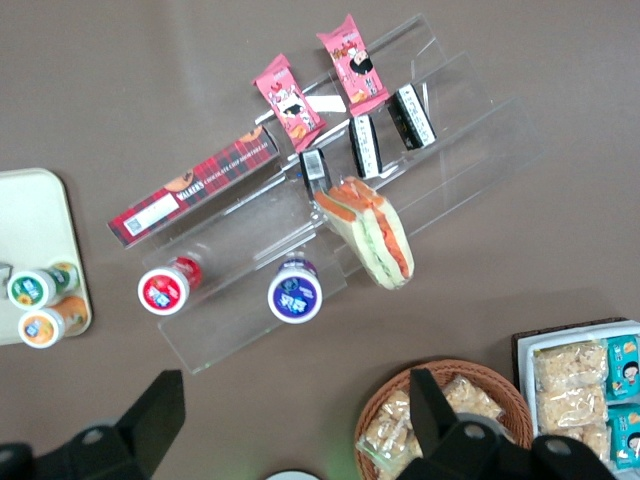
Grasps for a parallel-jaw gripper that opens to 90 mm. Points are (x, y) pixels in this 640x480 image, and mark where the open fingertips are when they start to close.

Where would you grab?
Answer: [[186, 167], [212, 207]]

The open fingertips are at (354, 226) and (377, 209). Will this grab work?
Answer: No

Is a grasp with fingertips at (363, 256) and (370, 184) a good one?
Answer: No

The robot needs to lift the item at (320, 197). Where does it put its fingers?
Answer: [[338, 243], [395, 197]]

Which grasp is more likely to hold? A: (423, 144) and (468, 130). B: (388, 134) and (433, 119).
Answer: B

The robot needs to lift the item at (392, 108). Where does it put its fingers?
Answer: [[387, 144], [434, 108]]

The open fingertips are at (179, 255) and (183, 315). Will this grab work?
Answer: Yes

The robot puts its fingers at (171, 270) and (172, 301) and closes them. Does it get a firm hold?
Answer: No

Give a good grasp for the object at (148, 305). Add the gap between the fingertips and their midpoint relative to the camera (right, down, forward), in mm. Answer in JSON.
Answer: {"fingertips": [[150, 260], [190, 309]], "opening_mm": 77, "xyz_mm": [-189, 55, 475]}

